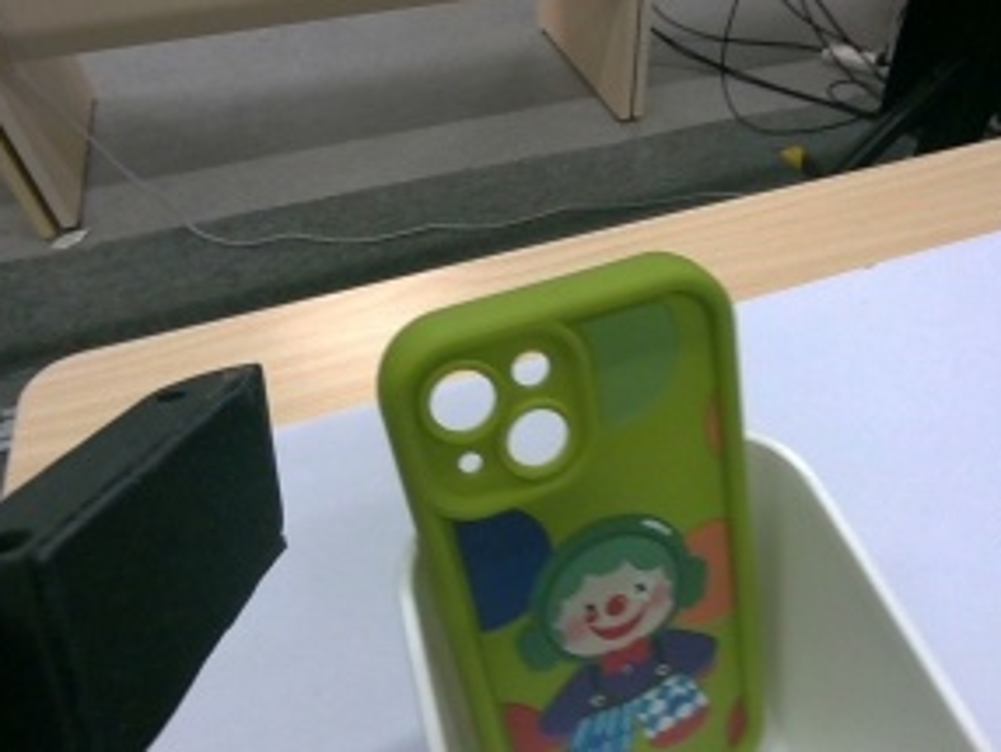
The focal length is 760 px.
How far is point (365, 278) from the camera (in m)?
1.39
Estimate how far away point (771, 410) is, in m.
0.32
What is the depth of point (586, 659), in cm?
18.0
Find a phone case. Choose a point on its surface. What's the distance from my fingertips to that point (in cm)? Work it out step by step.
Where the fingertips would meet: pixel (646, 383), depth ≈ 11.4 cm
Phone case: pixel (561, 382), depth ≈ 15.3 cm
Ahead = object depth - fingertip depth = 15.3 - 11.4 = 3.9 cm
Right of the fingertips ≈ -1.4 cm
Down from the fingertips ≈ 0.3 cm
Distance = √(ahead² + right² + down²) = √(3.9² + (-1.4)² + 0.3²) = 4.2 cm
